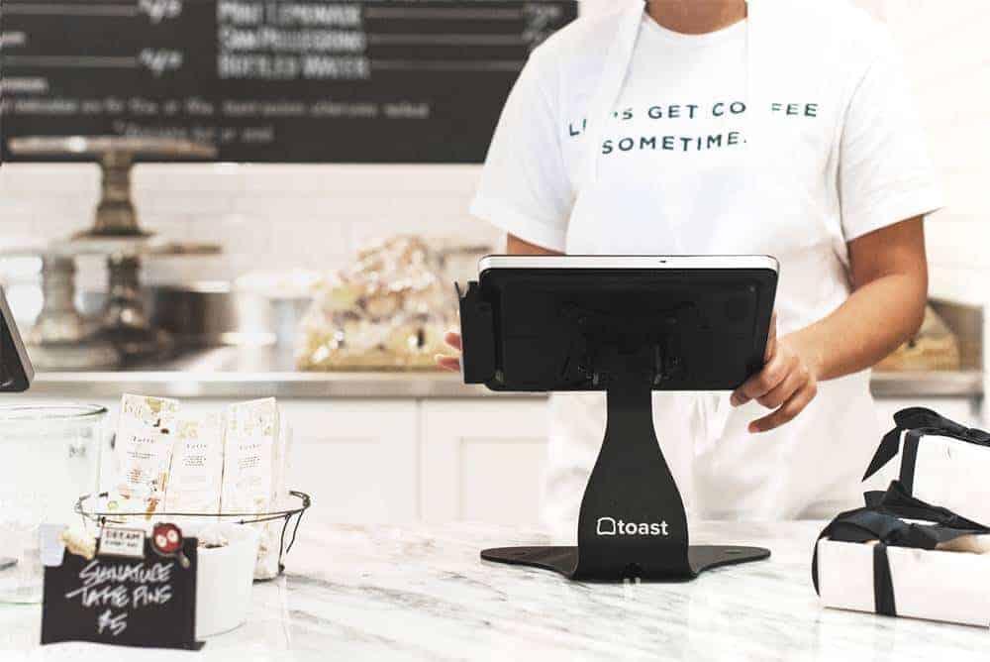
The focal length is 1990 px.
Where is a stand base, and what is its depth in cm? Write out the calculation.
Position in the image: (570, 559)
Edge pixels: (481, 557), (768, 557)
Size in the image = 768 − 481 = 287 px
Actual size ≈ 31.2 cm
Depth = focal length × actual size / size in the image = 1990 × 31.2 / 287 = 216.3 cm
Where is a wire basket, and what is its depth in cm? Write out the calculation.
Position in the image: (206, 515)
Edge pixels: (75, 509), (299, 521)
Size in the image = √((299 − 75)² + (521 − 509)²) = 224 px
Actual size ≈ 22.7 cm
Depth = focal length × actual size / size in the image = 1990 × 22.7 / 224 = 201.7 cm
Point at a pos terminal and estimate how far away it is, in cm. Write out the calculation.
Position in the image: (624, 363)
Edge pixels: (609, 256), (639, 577)
Size in the image = √((639 − 609)² + (577 − 256)²) = 322 px
Actual size ≈ 33.3 cm
Depth = focal length × actual size / size in the image = 1990 × 33.3 / 322 = 205.8 cm
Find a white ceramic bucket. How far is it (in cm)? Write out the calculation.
Position in the image: (224, 578)
Edge pixels: (216, 633), (233, 524)
Size in the image = √((233 − 216)² + (633 − 524)²) = 110 px
Actual size ≈ 10.4 cm
Depth = focal length × actual size / size in the image = 1990 × 10.4 / 110 = 188.1 cm
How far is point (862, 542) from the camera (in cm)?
196.0
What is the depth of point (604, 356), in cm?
206.7
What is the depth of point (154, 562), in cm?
182.7
